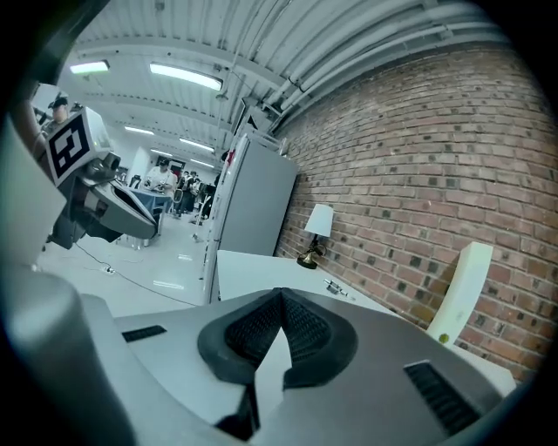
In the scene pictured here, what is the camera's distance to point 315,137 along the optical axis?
1.16 metres

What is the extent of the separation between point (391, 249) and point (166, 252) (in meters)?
2.54

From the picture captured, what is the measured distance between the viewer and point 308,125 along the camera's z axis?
1.33 m

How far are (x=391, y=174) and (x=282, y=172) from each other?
31.90 inches

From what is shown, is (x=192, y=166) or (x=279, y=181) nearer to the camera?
(x=279, y=181)

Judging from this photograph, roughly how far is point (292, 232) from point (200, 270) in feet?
4.50

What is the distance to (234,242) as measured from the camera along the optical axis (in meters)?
1.01

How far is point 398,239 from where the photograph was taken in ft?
1.52

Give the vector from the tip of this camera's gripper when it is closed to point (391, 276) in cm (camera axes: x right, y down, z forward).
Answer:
(48.9, 18.1, 34.8)

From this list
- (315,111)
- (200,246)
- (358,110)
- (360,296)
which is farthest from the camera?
(200,246)

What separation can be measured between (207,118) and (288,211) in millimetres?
3362

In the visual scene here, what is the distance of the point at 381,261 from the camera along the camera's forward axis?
510 mm

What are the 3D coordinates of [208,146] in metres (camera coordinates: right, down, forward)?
(-2.566, -2.725, 3.934)

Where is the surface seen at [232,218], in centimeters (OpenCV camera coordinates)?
(-37.2, -4.0, 96.5)

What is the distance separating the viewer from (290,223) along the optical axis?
119.7 centimetres

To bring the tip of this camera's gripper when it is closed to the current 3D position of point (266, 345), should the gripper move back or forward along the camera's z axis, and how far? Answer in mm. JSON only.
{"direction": "back", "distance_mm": 28}

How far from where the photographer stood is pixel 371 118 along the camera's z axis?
0.65 meters

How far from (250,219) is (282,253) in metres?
0.43

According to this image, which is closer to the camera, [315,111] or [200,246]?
[315,111]

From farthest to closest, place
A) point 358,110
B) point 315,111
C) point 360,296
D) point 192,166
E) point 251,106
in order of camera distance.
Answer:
point 192,166, point 251,106, point 315,111, point 358,110, point 360,296

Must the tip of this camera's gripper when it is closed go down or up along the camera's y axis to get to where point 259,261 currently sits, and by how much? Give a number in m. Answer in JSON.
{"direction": "down", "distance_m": 0.142}

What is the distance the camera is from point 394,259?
0.46 m

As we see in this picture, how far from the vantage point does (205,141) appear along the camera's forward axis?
3938 mm

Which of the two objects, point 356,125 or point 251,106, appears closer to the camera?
point 356,125

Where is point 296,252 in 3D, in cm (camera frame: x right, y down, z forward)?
(12.0, 23.4, 104.9)

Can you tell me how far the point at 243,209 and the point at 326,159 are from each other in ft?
2.54

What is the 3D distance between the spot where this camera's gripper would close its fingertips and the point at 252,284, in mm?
373
